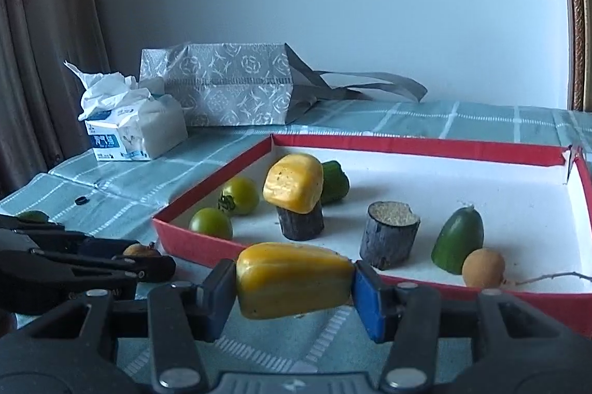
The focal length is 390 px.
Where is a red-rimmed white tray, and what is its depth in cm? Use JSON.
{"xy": [538, 207], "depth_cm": 26.4}
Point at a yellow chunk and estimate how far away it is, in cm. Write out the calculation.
Position in the image: (282, 279)
Edges: (237, 282), (352, 276)
Apparent size = √((352 − 237)² + (282 − 276)²) = 115 px
Real size ≈ 3.7 cm
Distance from the camera = focal length × real size ÷ apparent size = 390 × 3.7 ÷ 115 = 12.5 cm
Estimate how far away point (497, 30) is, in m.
0.595
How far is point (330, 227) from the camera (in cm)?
29.8
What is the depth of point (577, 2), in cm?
42.6
